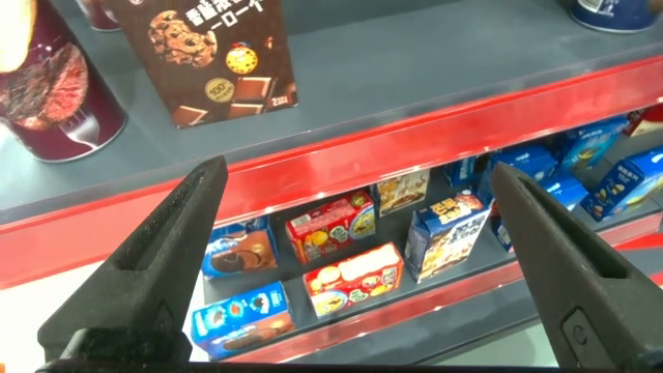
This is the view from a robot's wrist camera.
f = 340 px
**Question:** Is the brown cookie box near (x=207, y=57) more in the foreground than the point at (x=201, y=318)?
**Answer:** Yes.

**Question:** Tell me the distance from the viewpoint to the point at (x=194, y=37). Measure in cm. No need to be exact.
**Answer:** Approx. 22 cm.

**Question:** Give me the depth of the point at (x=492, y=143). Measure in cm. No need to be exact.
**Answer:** Approx. 29 cm.

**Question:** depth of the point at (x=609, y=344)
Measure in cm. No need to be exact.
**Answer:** Approx. 7 cm.

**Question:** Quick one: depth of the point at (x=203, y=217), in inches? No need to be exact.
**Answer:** Approx. 4 in.

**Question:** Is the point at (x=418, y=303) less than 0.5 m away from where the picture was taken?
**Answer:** No.

